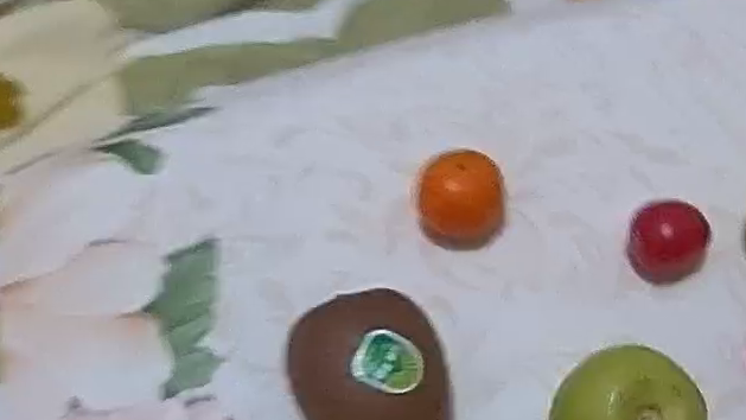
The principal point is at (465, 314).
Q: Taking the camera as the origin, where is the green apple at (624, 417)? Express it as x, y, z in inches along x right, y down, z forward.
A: 1.9, 2.0, 8.3
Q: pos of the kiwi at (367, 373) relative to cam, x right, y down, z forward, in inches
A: -1.2, 1.5, 8.7
